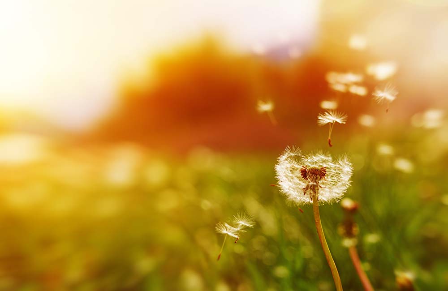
### Tell me the distance from the viewpoint to pixel (312,161). Measure in inches.
About 10.6 inches.

### What's the straight distance from the dandelion seed head at (316,165) over to pixel (284,181)? Measure in inches.
About 0.8 inches.

### Where along the depth axis is the dandelion seed head at (316,165), counting from the camera? Measure in inches.
About 10.5 inches.

### Give me the range from the camera to pixel (335,185). Measure in inches.
About 10.8 inches.

### What's the depth of pixel (284,181) in this frame? Measure in inches.
About 10.4 inches.

### What's the z-distance of pixel (310,186) from the camera? Measure in inches.
About 10.2 inches.

